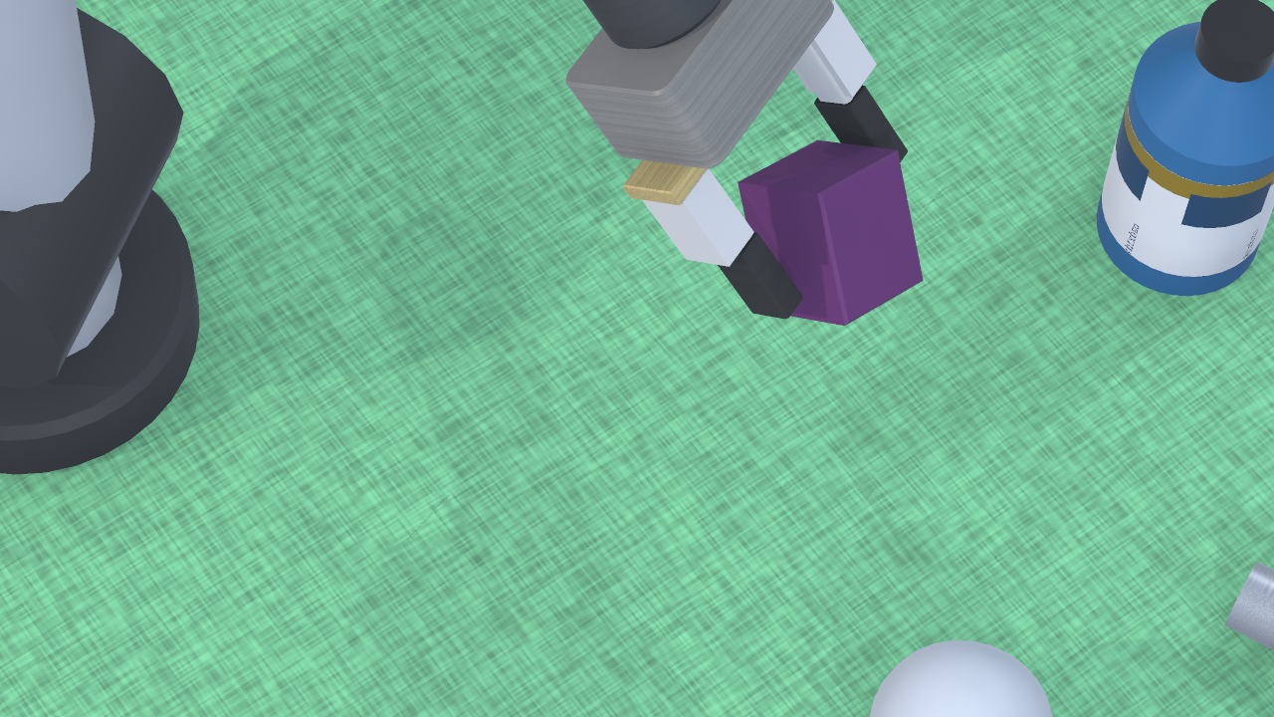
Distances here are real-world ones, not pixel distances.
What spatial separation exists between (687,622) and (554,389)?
11.1 centimetres

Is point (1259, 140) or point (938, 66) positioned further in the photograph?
point (938, 66)

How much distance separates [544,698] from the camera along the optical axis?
1263 millimetres

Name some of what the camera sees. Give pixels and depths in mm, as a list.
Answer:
- bottle [1194,154]: 1276 mm

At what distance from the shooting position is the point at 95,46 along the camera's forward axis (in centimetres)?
122.5

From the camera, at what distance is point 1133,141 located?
4.271ft

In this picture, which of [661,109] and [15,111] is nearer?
[661,109]

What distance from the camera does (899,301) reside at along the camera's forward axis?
53.26 inches

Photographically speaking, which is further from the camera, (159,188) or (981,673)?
(159,188)

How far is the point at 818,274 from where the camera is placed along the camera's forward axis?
1.058 meters

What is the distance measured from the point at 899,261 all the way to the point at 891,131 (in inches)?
1.62

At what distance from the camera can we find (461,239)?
1360 millimetres

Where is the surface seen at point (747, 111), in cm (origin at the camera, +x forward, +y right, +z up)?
(101.0, 3.3, 7.3)

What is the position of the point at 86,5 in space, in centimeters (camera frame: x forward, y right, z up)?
(141.0, -22.7, 14.6)

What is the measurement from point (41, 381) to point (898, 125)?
1.222 ft

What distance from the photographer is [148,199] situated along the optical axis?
1.324 m

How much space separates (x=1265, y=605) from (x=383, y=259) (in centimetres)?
36.9

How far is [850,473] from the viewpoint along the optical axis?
131.4 centimetres
